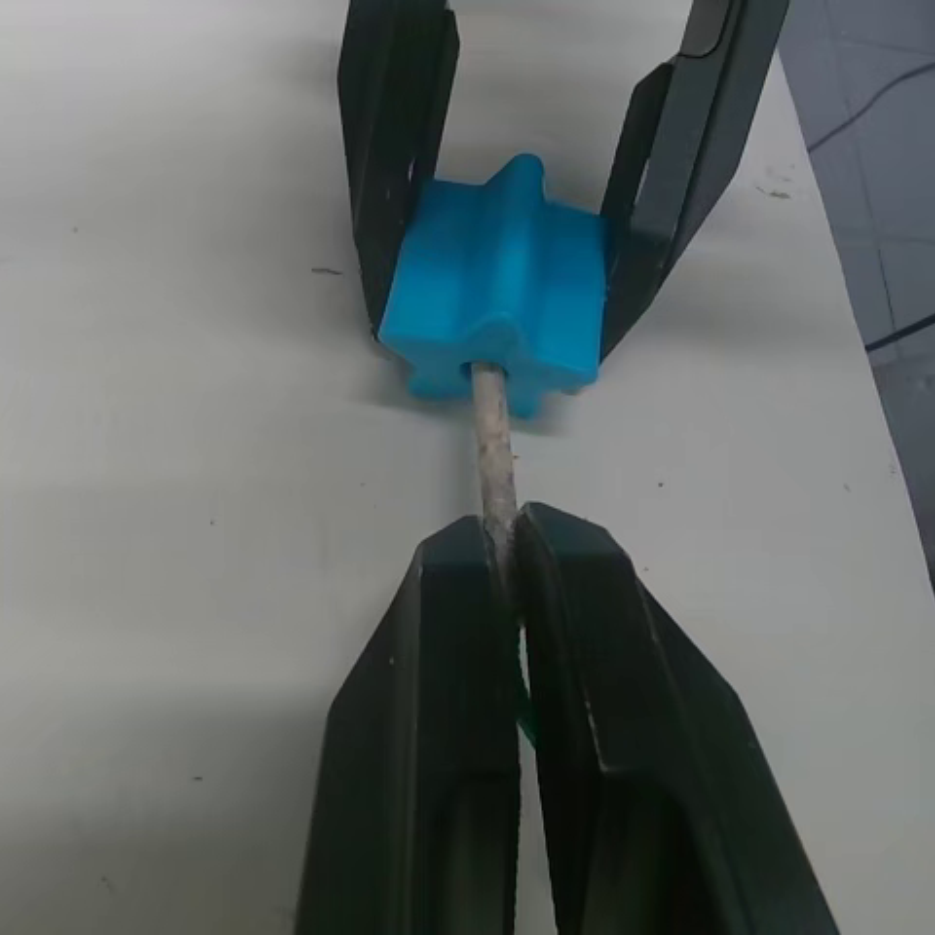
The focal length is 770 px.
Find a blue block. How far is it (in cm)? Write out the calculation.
Position in the image: (499, 281)
Edges: (398, 261), (604, 300)
Size in the image = √((604 − 398)² + (300 − 261)²) = 210 px
True size ≈ 3.4 cm
Depth = focal length × true size / size in the image = 770 × 3.4 / 210 = 12.5 cm
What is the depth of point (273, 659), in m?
0.112
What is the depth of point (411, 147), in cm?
11.9
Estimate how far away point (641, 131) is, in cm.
12.0
